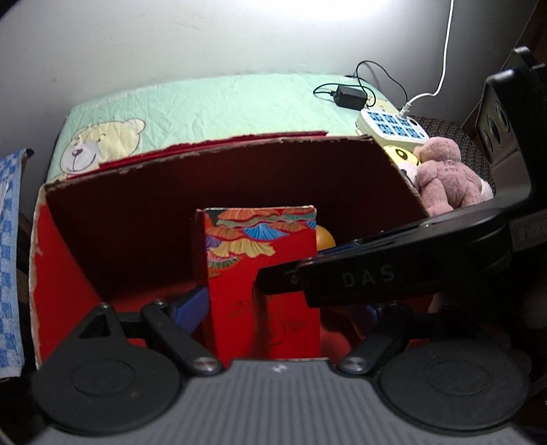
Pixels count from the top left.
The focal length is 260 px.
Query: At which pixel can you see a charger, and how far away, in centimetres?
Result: x=350, y=96, 48.7 cm
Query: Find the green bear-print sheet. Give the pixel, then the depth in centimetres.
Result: x=205, y=106, 40.9 cm
